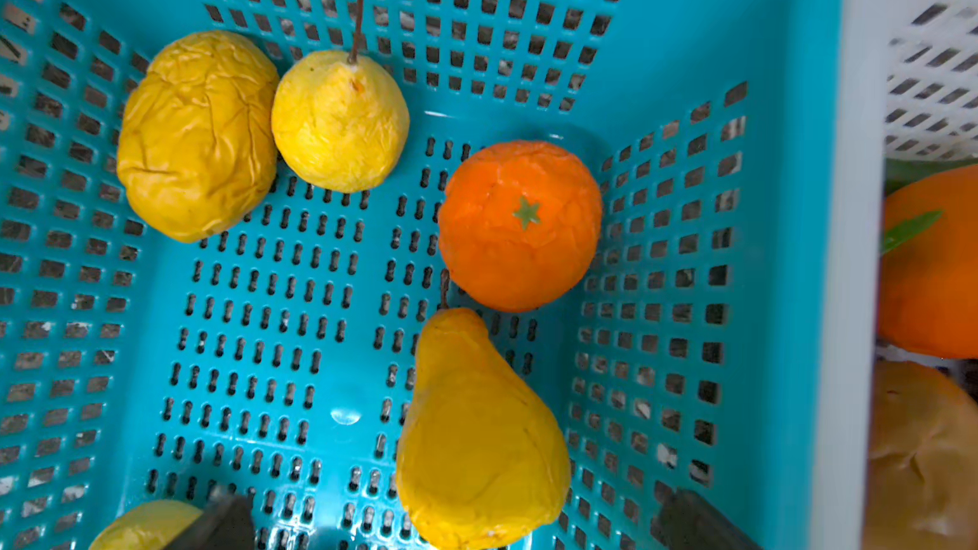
If the image were wrongly displayed as its mirror image, which way would one look from the yellow pear at 483,460 to find the yellow lemon at 149,526, left or right? Answer: right
Swiping the yellow lemon at 149,526 toward the gripper: left or right, from the camera's view? Answer: right
